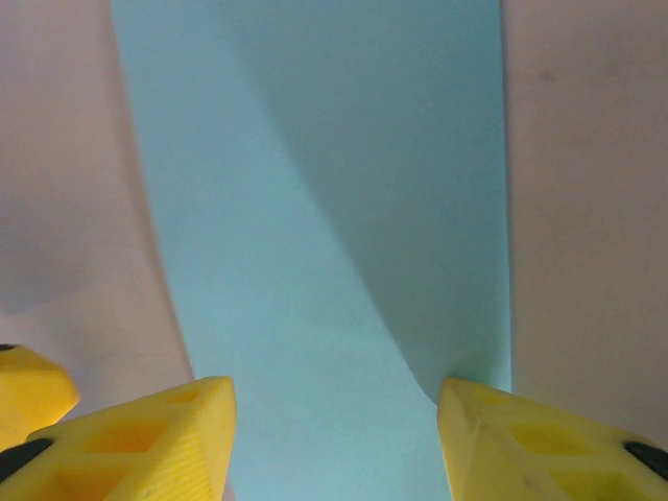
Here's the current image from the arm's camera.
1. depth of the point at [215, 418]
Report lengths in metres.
0.081m
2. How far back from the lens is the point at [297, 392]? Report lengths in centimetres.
12.3cm
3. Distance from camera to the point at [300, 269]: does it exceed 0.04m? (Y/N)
Y
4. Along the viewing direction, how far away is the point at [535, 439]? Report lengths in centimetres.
7.2cm
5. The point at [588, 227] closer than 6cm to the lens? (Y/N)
N
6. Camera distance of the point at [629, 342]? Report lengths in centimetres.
7.4cm
